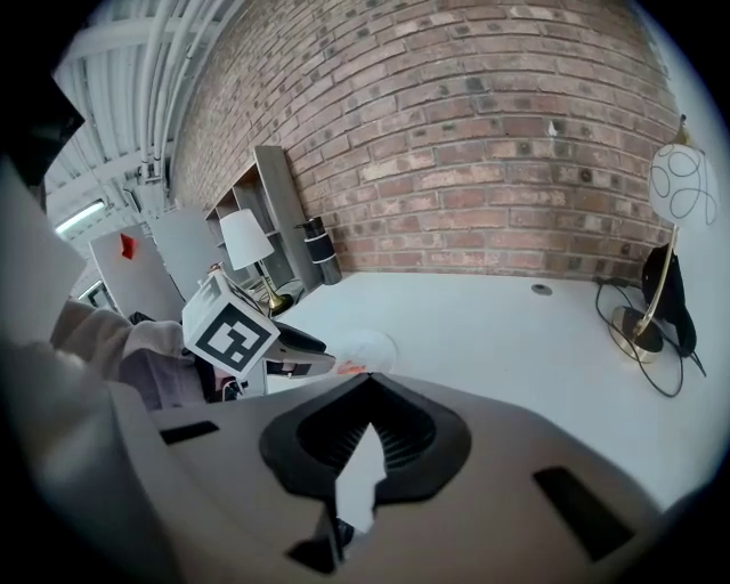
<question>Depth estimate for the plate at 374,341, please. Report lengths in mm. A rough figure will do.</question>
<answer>346 millimetres</answer>
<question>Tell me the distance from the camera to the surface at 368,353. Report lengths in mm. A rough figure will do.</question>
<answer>329 millimetres</answer>
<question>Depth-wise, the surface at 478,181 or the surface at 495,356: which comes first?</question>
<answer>the surface at 495,356</answer>
